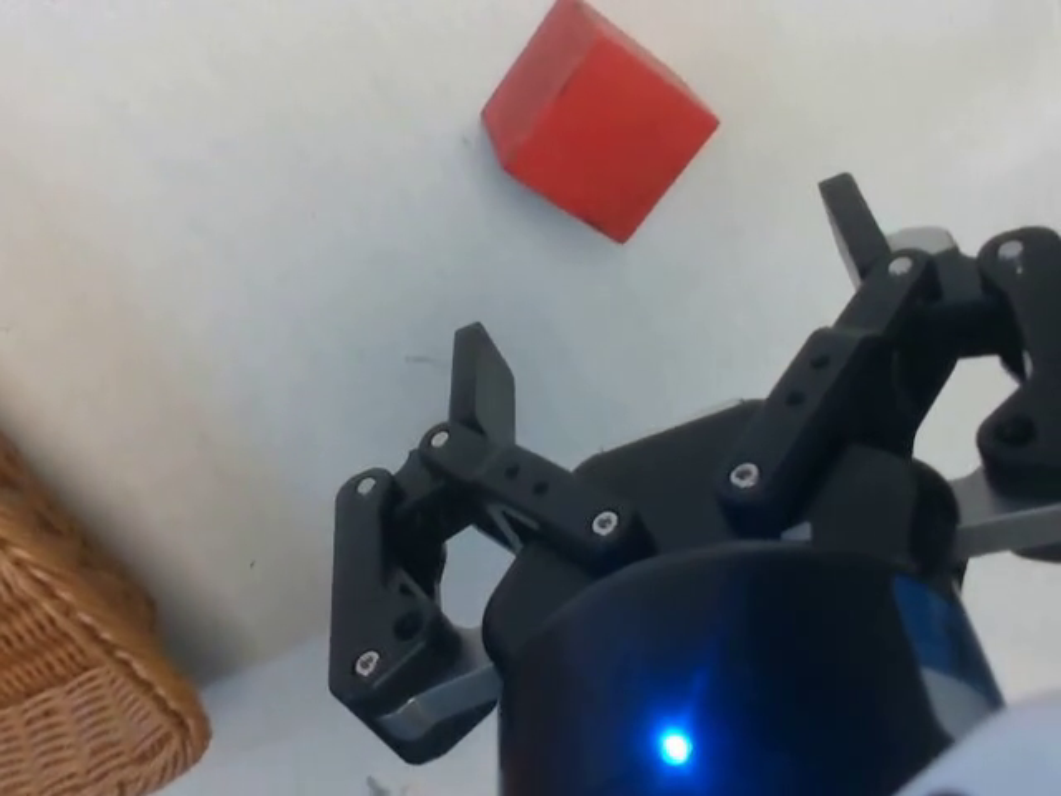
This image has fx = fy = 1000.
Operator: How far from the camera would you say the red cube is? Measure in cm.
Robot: 29.9 centimeters.
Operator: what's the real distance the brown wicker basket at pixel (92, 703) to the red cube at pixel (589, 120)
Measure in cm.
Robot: 32.6 centimeters.
